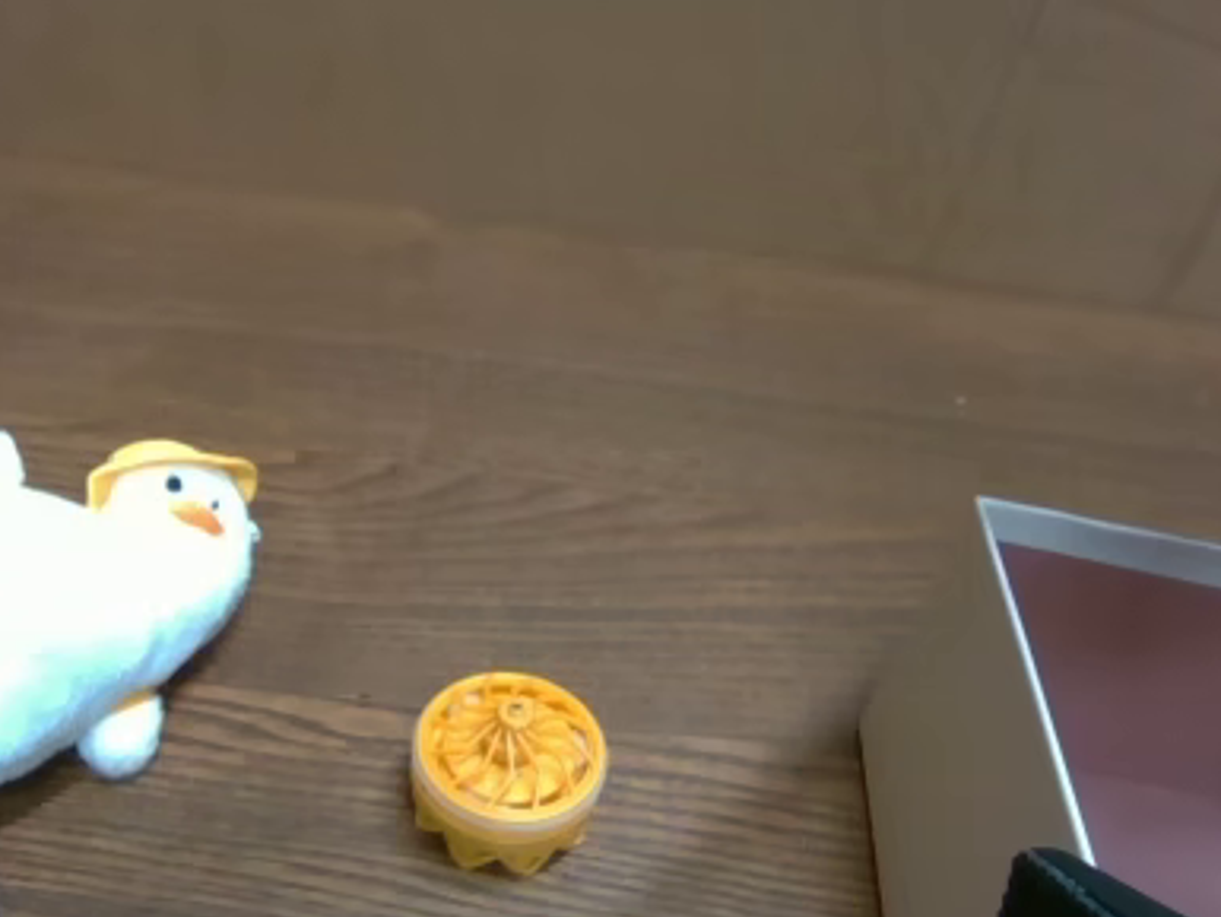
how wide would u say the small yellow round toy at (509, 737) is
Answer:
Roughly 50 mm.
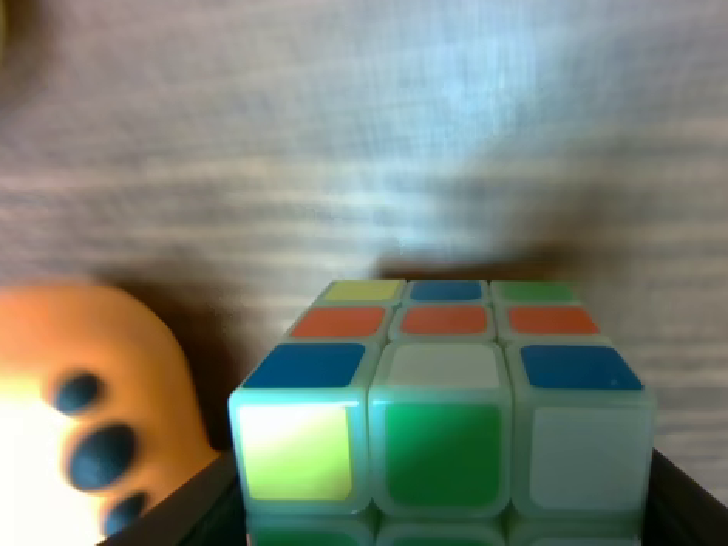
how wide would u say the coloured puzzle cube at (297, 406) is
Answer:
Roughly 17 mm.
